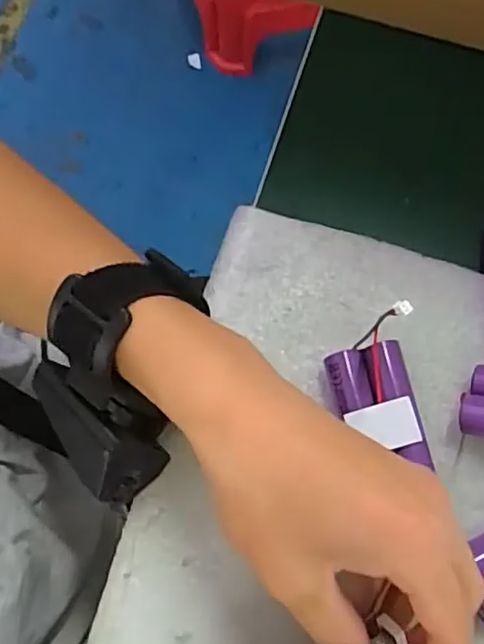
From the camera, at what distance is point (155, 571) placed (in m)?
0.261

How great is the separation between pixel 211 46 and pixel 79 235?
1.071 m

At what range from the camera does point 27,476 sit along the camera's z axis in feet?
1.316

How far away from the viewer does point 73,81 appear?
129.5 cm

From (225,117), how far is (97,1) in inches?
14.34

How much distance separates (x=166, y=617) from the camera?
254 mm

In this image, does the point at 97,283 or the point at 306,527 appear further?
the point at 97,283

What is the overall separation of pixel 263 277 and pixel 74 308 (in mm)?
102

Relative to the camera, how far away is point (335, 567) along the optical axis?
0.633 ft

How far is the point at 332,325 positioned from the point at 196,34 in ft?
3.617

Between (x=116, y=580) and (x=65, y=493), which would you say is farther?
(x=65, y=493)

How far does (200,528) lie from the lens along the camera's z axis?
0.266 m

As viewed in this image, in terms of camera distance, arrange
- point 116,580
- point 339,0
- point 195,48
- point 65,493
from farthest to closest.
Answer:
point 195,48 > point 65,493 > point 339,0 > point 116,580

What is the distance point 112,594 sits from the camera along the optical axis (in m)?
0.259

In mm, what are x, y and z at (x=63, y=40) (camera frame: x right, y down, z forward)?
(-326, -517, 1289)

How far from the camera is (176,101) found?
1.255 meters

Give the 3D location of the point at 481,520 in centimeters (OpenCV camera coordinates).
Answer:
(11.1, 9.2, 26.3)

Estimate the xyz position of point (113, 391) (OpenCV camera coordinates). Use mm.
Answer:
(-50, 30, 252)

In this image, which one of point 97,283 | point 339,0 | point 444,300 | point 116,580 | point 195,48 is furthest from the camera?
point 195,48

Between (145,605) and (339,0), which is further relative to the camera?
(339,0)

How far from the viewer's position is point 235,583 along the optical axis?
257 millimetres

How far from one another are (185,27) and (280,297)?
3.605 feet

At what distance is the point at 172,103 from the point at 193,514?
3.644 feet
